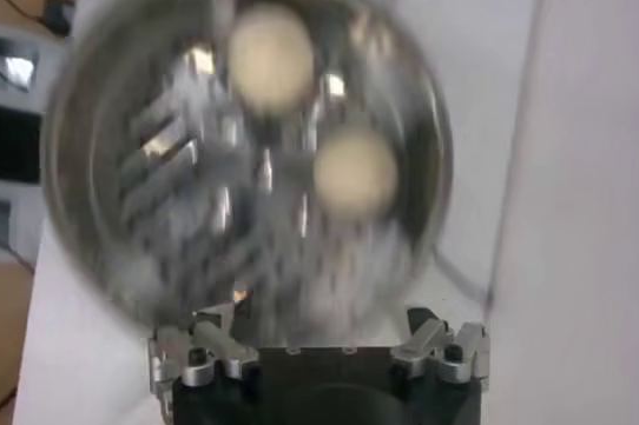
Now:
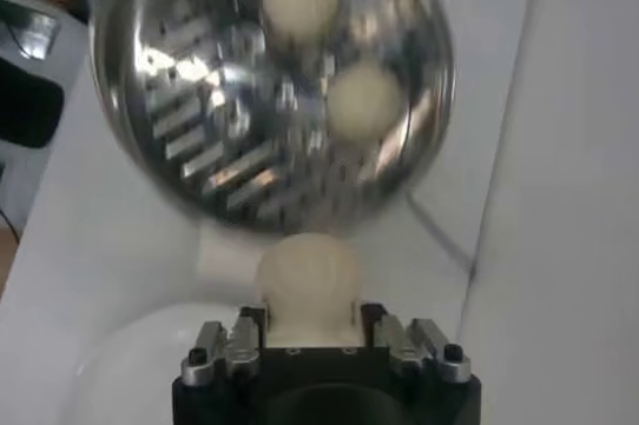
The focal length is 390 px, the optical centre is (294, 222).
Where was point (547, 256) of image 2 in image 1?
[566, 279]
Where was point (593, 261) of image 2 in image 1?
[617, 280]
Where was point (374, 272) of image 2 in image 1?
[384, 317]
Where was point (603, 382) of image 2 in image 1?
[629, 400]
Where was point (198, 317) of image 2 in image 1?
hidden
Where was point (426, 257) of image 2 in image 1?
[437, 295]
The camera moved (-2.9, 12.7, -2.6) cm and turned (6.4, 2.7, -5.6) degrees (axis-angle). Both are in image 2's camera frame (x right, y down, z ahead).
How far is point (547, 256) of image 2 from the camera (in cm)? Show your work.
Same point in image 1: (566, 279)
Lens distortion: small
With the camera's turn undone = (566, 279) rotated by (-6.4, -2.7, 5.6) degrees = (537, 347)
Parallax in y = 347 - 256 = 91 px
Pixels from centre = 347 - 222 = 125 px
Depth = (focal length * move down - pixels from centre * move ahead) / parallax = (390 * 12.7 - 125 * (-2.6)) / 91 = (4953 - (-325)) / 91 = 5278 / 91 = 58.0 cm
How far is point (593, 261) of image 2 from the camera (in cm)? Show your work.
Same point in image 1: (617, 280)
Lens distortion: small
With the camera's turn undone = (617, 280) rotated by (-6.4, -2.7, 5.6) degrees = (586, 353)
Parallax in y = 353 - 261 = 92 px
Pixels from centre = 353 - 222 = 131 px
Depth = (focal length * move down - pixels from centre * move ahead) / parallax = (390 * 12.7 - 131 * (-2.6)) / 92 = (4953 - (-340.6)) / 92 = 5293.6 / 92 = 57.5 cm
